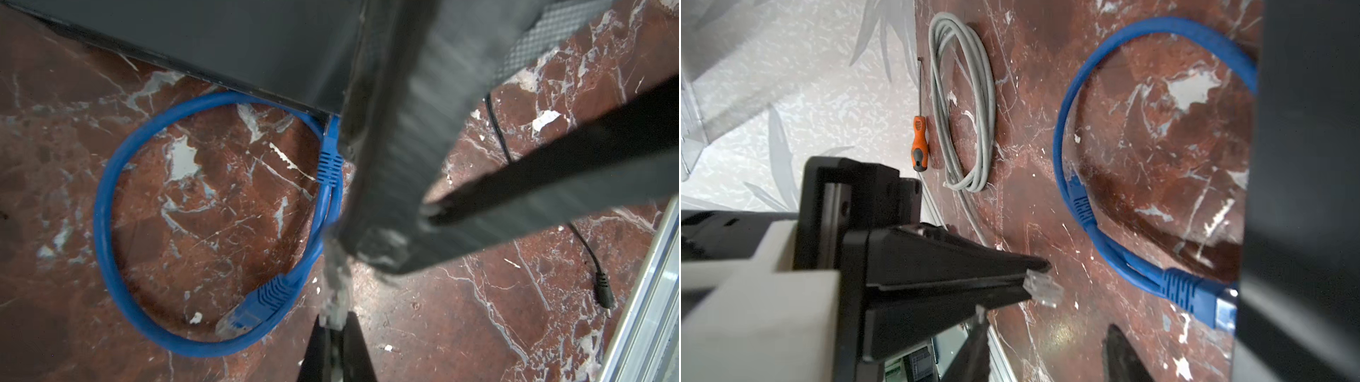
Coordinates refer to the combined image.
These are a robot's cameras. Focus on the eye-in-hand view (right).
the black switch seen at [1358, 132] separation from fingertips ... 0.10 m
